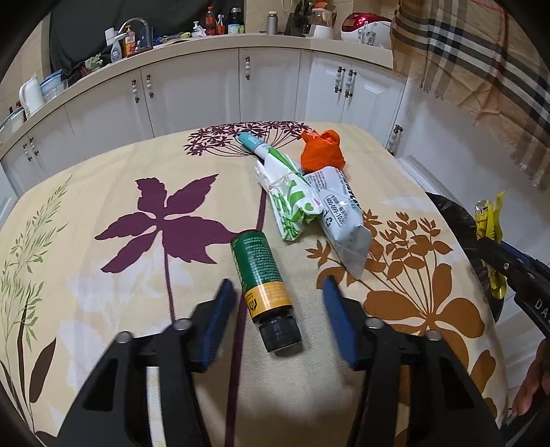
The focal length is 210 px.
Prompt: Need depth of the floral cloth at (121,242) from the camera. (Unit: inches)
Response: Close to 5.5 inches.

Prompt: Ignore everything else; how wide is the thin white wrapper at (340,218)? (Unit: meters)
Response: I'd say 0.028 meters.

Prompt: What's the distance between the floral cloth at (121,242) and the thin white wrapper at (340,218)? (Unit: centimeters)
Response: About 17.1 centimeters.

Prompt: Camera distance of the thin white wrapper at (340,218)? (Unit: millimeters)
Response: 130 millimeters from the camera.

